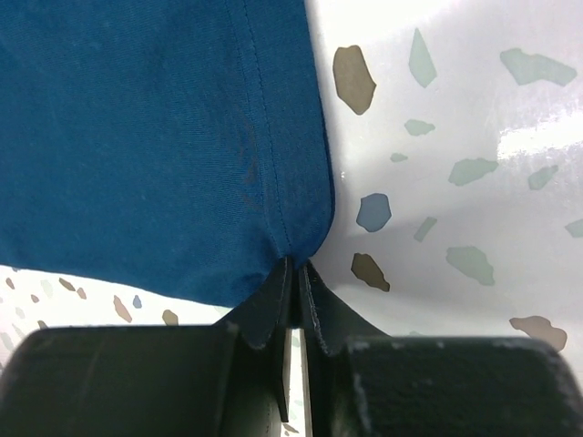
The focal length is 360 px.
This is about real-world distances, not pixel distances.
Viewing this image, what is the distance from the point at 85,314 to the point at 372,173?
224 mm

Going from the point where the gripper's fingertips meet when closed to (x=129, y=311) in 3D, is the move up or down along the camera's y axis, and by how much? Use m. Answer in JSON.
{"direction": "down", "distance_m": 0.036}

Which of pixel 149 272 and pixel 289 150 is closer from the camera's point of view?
pixel 289 150

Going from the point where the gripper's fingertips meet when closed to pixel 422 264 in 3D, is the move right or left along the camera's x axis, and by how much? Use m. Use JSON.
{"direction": "right", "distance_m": 0.046}

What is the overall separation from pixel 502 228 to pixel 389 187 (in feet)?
0.12

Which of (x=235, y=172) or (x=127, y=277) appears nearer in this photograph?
(x=235, y=172)

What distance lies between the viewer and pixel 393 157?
0.12 metres

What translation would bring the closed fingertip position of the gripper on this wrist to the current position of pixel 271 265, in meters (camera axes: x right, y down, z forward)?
(-0.010, 0.000, 0.004)

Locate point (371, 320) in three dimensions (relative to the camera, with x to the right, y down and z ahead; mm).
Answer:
(31, 41, 151)

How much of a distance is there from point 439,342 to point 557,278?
10.8 centimetres

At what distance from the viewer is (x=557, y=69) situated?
91 mm

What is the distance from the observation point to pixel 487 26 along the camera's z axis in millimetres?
93

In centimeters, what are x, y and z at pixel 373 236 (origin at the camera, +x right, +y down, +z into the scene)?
(2.8, 0.4, 13.3)

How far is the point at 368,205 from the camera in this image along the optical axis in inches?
5.06

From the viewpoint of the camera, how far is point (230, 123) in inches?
5.22

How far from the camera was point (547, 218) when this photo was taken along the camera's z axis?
10.8 cm

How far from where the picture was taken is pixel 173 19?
0.12 metres

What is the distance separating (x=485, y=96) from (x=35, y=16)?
172 millimetres

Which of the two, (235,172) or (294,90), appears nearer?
(294,90)

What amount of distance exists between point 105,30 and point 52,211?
0.11 meters

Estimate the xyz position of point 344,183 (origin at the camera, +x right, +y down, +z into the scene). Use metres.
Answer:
(0.016, -0.015, 0.128)

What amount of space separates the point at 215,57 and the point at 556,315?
0.479ft

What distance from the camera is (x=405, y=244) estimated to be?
5.10 inches

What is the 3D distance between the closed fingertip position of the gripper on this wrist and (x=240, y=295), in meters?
0.04

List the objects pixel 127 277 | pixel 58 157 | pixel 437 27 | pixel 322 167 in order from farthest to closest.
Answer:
pixel 127 277 → pixel 58 157 → pixel 322 167 → pixel 437 27

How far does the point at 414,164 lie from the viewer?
0.12 metres

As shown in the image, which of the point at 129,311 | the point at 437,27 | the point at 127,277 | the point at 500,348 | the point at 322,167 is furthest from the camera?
the point at 129,311
